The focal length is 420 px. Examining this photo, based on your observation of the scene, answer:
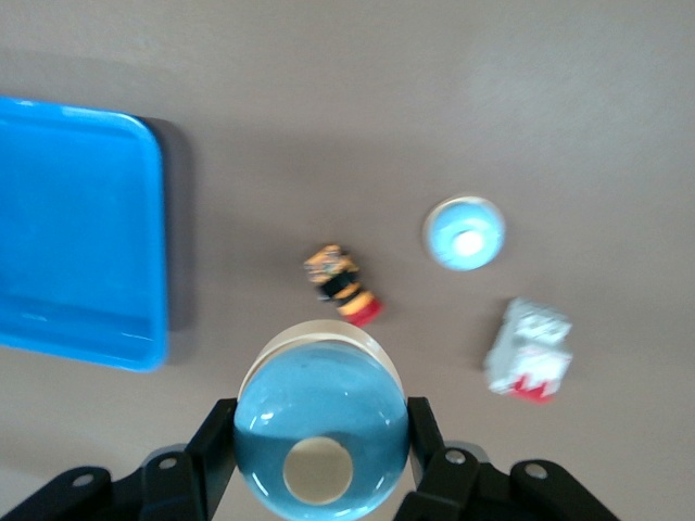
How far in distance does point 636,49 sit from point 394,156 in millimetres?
196

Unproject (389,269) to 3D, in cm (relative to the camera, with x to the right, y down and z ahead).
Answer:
(3.7, 0.7, 39.7)

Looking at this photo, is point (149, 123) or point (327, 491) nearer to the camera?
point (327, 491)

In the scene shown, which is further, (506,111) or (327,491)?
(506,111)

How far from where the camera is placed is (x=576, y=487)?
98mm

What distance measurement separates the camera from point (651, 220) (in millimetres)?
348

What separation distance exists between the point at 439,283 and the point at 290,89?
0.718 ft

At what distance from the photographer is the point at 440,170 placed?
362 millimetres

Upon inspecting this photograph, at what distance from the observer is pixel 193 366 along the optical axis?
468 mm

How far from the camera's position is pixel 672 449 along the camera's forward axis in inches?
16.11

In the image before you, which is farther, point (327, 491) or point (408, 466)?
point (408, 466)

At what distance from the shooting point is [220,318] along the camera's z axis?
0.443m

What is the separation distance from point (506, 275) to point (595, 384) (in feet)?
0.470

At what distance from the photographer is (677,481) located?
0.419 metres

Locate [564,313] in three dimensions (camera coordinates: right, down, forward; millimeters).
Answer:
(197, 47, 385)

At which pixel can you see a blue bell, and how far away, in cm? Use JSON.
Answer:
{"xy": [321, 422], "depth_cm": 12.4}

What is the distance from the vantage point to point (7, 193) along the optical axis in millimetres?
433

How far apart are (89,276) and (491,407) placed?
0.446m
